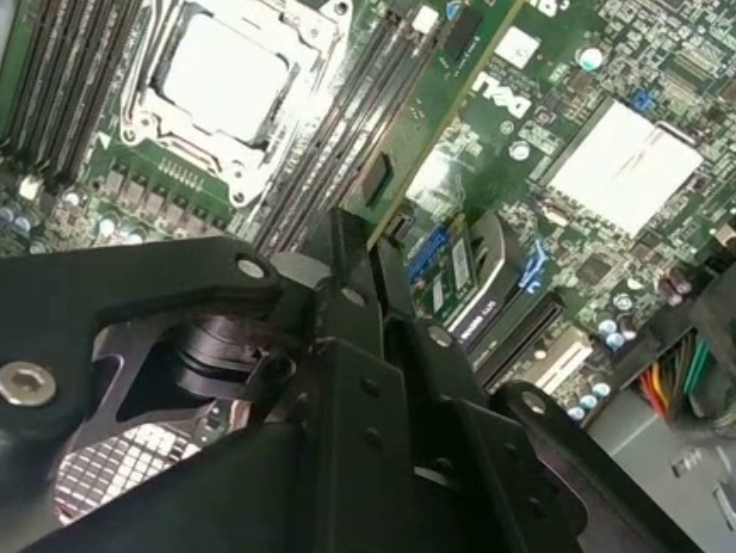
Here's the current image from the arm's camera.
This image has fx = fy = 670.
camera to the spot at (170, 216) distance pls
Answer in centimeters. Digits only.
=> 31
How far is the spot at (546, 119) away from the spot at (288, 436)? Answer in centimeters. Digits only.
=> 23
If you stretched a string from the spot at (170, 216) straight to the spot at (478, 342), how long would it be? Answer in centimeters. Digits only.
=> 16
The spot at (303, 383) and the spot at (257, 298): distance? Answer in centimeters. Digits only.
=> 2
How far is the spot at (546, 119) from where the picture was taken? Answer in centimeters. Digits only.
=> 28
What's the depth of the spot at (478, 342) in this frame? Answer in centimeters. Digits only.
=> 33
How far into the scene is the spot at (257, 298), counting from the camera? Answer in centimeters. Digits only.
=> 11
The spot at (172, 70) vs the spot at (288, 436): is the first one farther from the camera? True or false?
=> true
